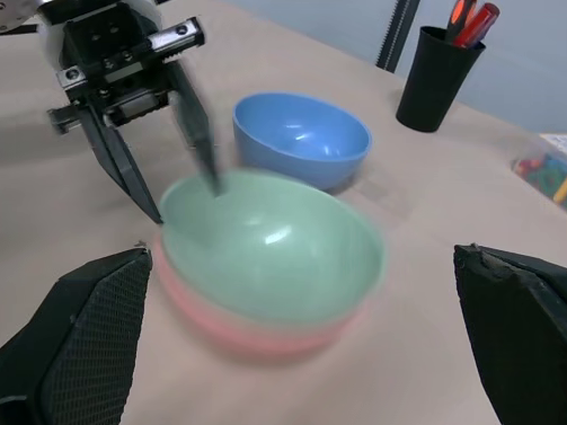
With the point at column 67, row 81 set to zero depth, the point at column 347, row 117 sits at 23.4 centimeters.
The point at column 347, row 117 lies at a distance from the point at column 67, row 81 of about 29.3 centimeters.
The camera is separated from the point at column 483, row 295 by 8.8 centimeters.
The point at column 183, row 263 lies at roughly 26.2 centimeters from the camera.
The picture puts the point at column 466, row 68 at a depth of 54.3 centimeters.
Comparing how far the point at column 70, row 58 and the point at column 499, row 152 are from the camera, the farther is the point at column 499, row 152.
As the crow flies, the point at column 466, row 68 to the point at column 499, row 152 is 13.3 centimeters.
